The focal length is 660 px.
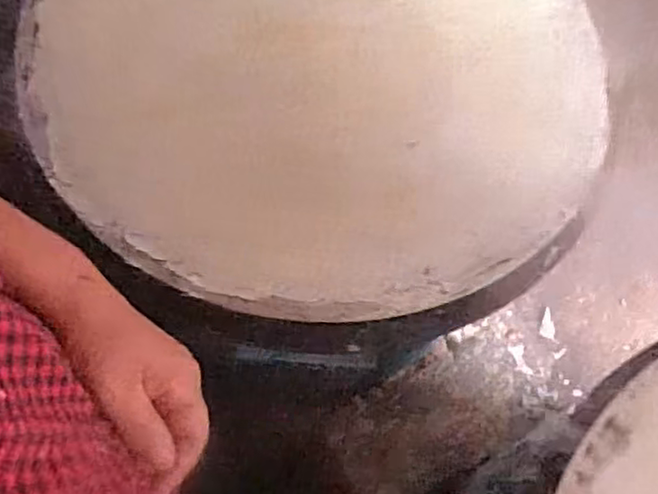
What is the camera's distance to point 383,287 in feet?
2.008

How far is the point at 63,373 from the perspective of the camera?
330 mm

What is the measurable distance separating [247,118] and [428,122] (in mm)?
189

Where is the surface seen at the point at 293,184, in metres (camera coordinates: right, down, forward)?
(-0.032, -0.060, 0.665)

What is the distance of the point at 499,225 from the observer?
0.636 meters

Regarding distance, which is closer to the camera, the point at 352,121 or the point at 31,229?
the point at 31,229

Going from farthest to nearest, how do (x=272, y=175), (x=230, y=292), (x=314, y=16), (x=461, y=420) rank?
(x=461, y=420) → (x=314, y=16) → (x=272, y=175) → (x=230, y=292)

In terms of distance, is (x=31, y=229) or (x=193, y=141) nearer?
(x=31, y=229)

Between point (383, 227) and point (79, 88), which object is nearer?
point (383, 227)

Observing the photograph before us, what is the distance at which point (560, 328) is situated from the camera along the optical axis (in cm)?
134.8

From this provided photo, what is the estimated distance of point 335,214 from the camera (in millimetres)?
645

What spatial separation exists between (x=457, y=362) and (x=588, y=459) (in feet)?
2.028

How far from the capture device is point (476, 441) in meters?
1.095

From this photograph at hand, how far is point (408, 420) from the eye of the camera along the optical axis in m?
1.117

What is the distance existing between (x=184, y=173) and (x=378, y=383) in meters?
0.599

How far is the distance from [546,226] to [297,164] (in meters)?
0.257

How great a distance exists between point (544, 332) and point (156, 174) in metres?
0.946

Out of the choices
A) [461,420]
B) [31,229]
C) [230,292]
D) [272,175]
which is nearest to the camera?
[31,229]

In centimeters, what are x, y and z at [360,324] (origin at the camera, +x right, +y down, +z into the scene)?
(3.1, 7.2, 60.5)

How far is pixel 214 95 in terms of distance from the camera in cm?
71.9

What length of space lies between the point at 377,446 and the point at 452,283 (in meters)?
0.592

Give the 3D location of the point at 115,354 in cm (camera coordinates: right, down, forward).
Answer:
(-11.3, 5.8, 36.4)

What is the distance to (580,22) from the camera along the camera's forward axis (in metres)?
0.747
